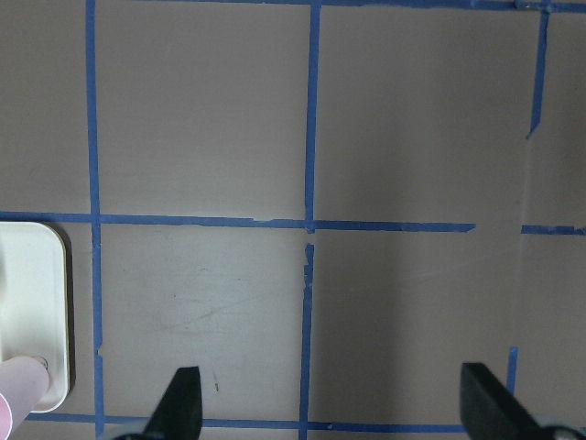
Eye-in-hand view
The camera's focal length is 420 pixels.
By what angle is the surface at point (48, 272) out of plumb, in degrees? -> 88
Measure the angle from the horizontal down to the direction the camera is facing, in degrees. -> 84
